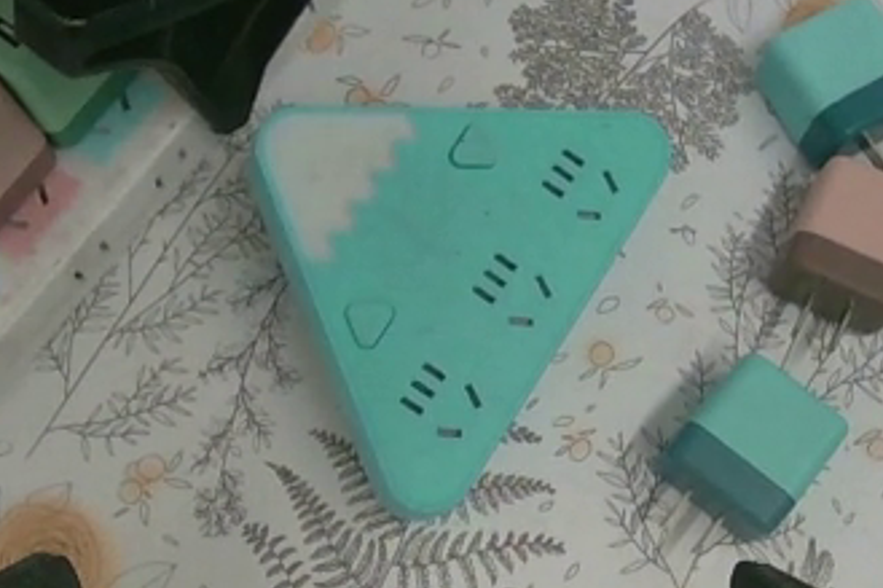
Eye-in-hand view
Operator: A guess about which side of the teal plug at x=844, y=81 the socket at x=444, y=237 is on turned out incorrect. Which side was guessed, right or left?
Robot: right
Operator: When the teal plug is dragged toward the photo's centre, which side of it trails, left or right?
Robot: right
